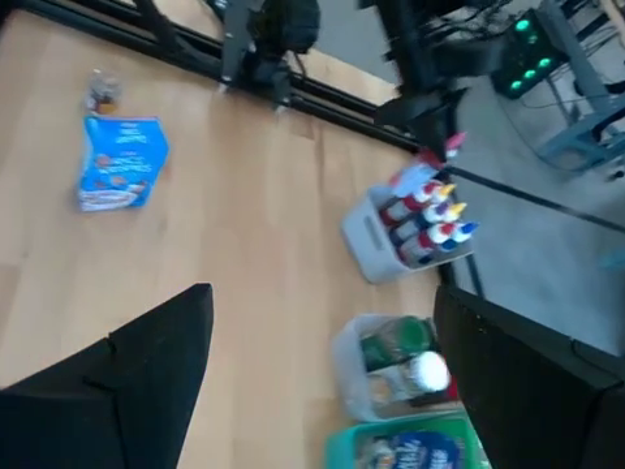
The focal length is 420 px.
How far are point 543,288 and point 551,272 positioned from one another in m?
0.189

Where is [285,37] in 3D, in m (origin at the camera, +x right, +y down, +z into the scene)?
(-0.040, -0.287, 0.611)

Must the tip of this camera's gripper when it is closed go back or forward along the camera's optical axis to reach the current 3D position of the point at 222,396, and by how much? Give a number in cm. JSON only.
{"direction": "forward", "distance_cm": 36.0}

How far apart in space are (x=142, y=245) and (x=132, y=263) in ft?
0.088

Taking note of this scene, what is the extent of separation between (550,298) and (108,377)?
9.300 feet

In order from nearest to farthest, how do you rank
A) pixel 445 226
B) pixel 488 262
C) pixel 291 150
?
pixel 445 226
pixel 291 150
pixel 488 262

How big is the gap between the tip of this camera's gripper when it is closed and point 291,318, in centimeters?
46.3

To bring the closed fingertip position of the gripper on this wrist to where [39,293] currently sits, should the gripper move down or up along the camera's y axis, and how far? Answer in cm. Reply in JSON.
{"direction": "down", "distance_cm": 4.3}

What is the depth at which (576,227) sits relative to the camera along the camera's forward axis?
310.7 centimetres

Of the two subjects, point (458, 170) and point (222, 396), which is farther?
point (458, 170)

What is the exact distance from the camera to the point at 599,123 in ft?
10.325

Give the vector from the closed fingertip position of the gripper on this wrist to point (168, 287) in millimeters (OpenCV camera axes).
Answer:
(-175, 44, 382)

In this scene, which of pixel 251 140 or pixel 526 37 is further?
pixel 526 37

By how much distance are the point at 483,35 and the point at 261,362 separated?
0.457 metres

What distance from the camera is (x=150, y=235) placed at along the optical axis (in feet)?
1.667

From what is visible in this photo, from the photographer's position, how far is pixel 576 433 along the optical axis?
64mm

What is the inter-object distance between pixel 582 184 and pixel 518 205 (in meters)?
1.101

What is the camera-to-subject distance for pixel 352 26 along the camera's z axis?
8.905 feet

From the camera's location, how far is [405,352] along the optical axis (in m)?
0.507

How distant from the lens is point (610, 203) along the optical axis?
11.848 ft

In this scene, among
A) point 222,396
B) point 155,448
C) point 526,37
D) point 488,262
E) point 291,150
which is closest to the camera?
point 155,448

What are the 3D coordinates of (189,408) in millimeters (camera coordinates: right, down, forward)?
(-26, 37, 88)

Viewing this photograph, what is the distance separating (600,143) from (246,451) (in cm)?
390.7

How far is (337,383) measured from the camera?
553mm

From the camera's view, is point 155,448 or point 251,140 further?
point 251,140

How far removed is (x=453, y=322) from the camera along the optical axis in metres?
0.099

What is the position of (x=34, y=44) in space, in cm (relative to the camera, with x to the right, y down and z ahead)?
(-36.9, -25.2, 53.6)
